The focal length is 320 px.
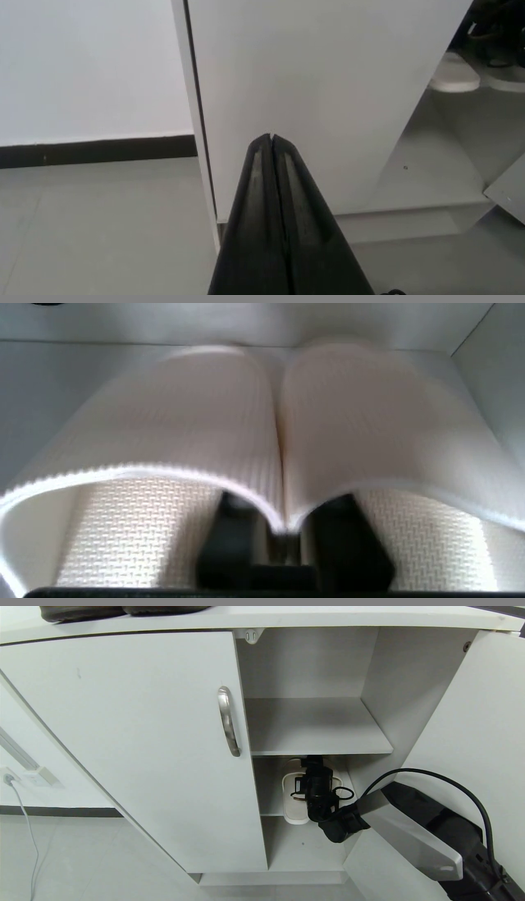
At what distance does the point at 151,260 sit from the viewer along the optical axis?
0.558 metres

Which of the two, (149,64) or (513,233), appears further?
(513,233)

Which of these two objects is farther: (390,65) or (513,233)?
(513,233)

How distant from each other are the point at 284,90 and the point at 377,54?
86mm

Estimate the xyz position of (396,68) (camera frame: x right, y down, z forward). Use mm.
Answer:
(122, -73, 302)

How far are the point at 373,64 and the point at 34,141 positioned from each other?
2.100 feet

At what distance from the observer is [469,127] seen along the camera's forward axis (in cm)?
57.4

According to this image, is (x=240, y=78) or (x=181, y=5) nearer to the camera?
(x=181, y=5)

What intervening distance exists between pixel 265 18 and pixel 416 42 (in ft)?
0.445

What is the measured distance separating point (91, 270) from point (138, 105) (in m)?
0.307

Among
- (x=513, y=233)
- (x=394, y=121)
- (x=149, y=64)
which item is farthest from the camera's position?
(x=513, y=233)

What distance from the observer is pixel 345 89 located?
311 millimetres

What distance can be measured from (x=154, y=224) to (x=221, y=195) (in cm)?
25.6

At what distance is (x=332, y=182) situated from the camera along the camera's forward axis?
42.9cm

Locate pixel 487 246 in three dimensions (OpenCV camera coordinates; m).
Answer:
(0.438, 0.193, 0.635)

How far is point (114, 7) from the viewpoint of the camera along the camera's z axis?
1.514 ft

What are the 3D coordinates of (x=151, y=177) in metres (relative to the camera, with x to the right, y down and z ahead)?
(-0.230, 0.062, 0.654)

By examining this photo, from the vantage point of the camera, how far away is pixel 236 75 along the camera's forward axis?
0.277 meters

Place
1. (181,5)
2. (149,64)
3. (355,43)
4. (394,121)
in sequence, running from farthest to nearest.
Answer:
(149,64) > (394,121) > (355,43) > (181,5)

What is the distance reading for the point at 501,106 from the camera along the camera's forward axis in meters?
0.508

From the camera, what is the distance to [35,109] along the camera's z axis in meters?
0.563

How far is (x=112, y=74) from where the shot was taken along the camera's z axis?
1.752 ft

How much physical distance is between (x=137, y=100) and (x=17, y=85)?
0.199 meters
